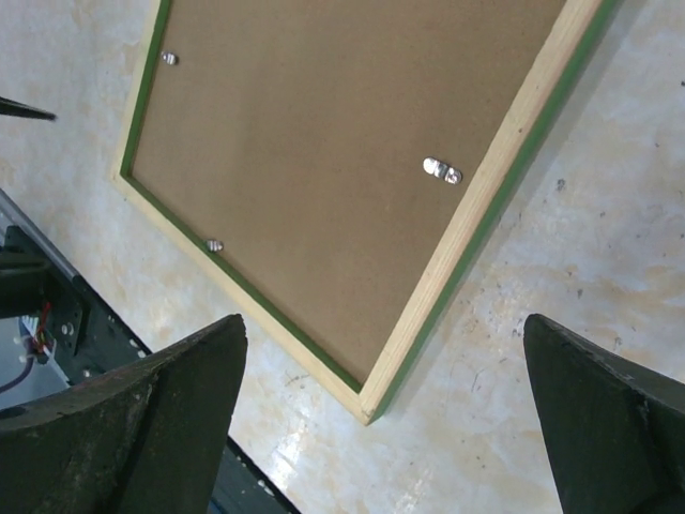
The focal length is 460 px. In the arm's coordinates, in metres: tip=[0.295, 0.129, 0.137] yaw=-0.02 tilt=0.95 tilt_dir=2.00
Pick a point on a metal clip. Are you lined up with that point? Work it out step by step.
Metal clip: pixel (436, 168)
Where the gripper would land if lowered straight down: (505, 288)
Gap right in the image ~ -0.036 m
Gap up in the image ~ 0.066 m
Image right, in the arm's axes = (cos(yaw), sin(yaw)) = (cos(-0.02), sin(-0.02)) = (1.000, -0.020)
Image up, in the arm's axes = (-sin(yaw), cos(yaw)) = (0.020, 1.000)
Move = gap right * image right + gap up * image up = -0.036 * (1.000, -0.020) + 0.066 * (0.020, 1.000) = (-0.035, 0.067) m
Goal = tip + move = (0.295, 0.129) + (-0.035, 0.067) = (0.260, 0.196) m
Length of the move = sqrt((-0.035)**2 + 0.067**2) = 0.076 m
Lined up (within 0.02 m)? 0.076 >= 0.02, so no
